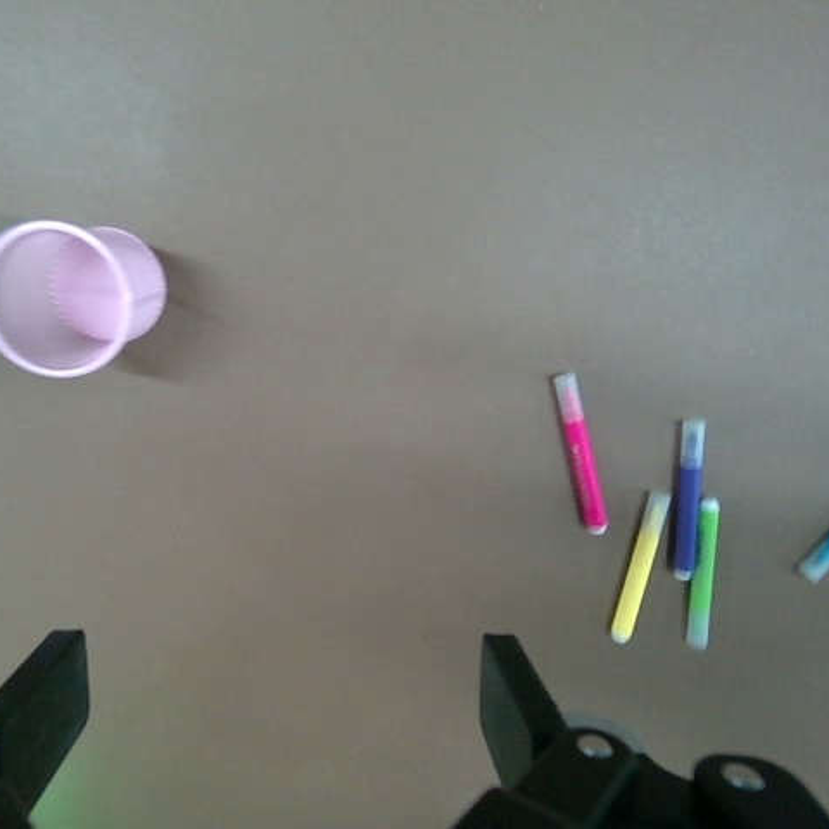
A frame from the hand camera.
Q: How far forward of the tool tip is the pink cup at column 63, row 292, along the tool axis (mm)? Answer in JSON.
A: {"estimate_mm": 311}
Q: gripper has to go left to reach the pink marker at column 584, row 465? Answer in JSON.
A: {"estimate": false}
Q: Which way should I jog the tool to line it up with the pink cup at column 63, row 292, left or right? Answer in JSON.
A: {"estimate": "left"}
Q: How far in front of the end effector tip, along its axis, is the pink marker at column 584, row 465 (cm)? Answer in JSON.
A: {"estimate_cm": 34.4}
